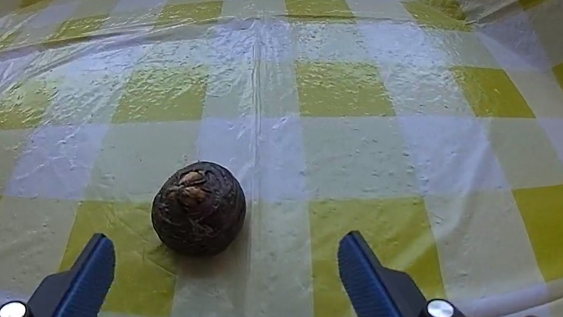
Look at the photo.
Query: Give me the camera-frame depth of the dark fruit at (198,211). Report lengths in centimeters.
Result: 13.9 cm.
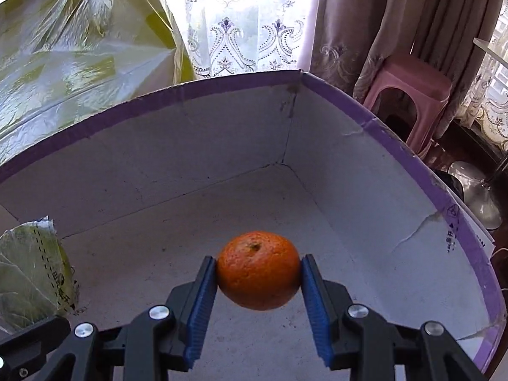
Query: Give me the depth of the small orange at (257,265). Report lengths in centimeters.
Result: 10.7 cm.
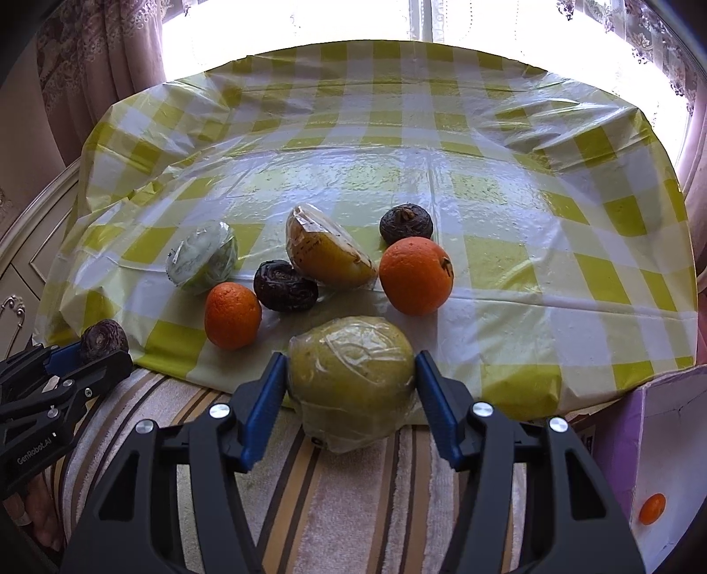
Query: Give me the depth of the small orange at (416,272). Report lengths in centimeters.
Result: 13.5 cm.
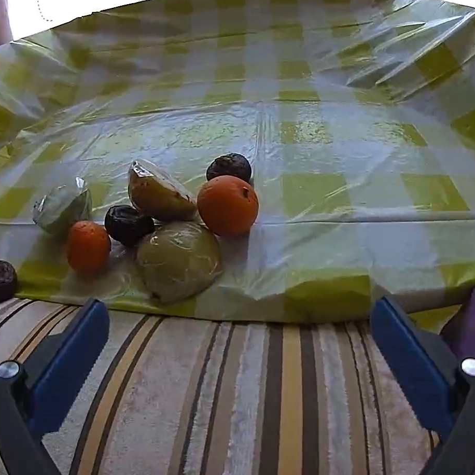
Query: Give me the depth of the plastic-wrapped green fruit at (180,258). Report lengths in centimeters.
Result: 19.7 cm.
